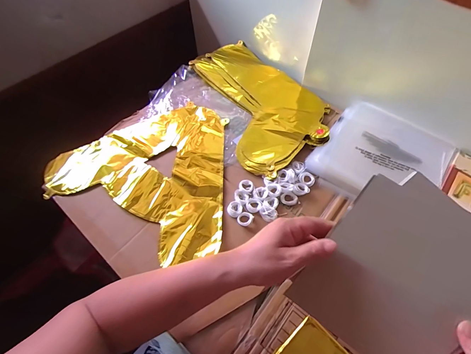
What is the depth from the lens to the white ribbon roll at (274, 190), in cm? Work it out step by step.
Opposite edges: (266, 187), (281, 187)
Real size across the view ≈ 2.9 cm
Size in pixels = 281 - 266 = 15 px
Focal length ≈ 250 px
Depth = focal length * real size / size in pixels = 250 * 2.9 / 15 = 48.3 cm
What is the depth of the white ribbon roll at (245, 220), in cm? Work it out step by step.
Opposite edges: (240, 225), (251, 213)
Real size across the view ≈ 2.9 cm
Size in pixels = sqrt((251 - 240)^2 + (225 - 213)^2) = 16 px
Depth = focal length * real size / size in pixels = 250 * 2.9 / 16 = 45.3 cm
